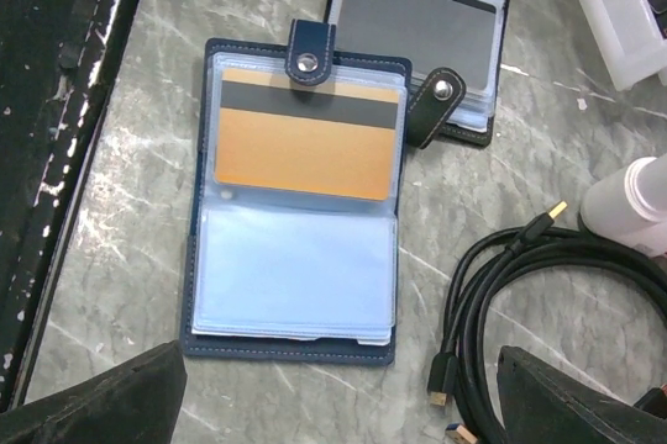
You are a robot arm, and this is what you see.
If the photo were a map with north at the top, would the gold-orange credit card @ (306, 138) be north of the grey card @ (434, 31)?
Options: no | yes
no
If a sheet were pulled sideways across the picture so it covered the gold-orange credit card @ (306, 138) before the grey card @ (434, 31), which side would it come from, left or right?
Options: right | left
left
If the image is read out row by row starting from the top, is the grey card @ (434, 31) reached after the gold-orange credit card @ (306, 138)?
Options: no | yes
no
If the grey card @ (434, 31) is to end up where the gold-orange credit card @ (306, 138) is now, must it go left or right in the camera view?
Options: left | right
left
